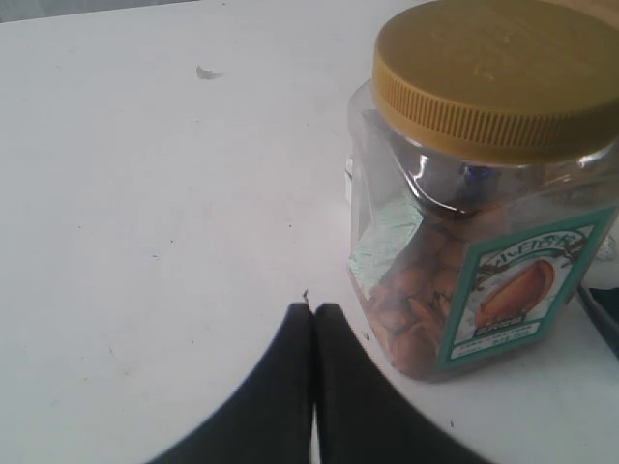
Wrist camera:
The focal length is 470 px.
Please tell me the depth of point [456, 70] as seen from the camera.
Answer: 15.2 cm
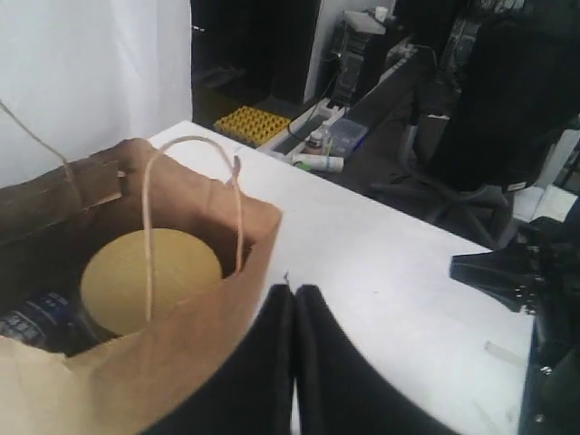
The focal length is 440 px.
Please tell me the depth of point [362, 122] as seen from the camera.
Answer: 267.2 cm
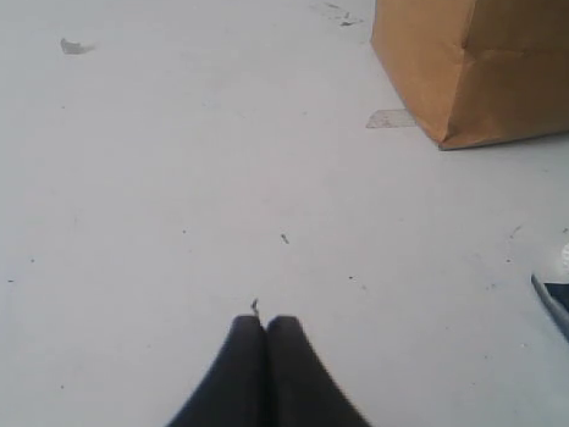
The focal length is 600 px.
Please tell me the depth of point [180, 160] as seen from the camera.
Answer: 37.3 cm
